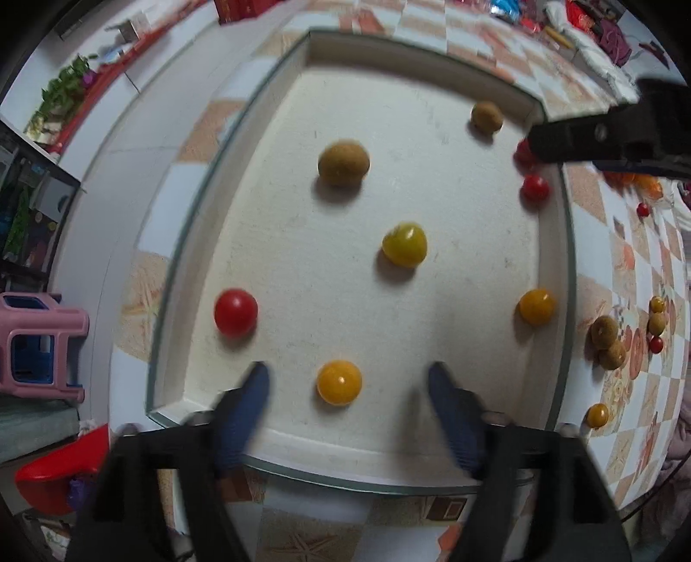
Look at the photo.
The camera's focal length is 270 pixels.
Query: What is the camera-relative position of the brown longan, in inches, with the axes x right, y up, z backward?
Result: (-0.1, 2.6, -4.9)
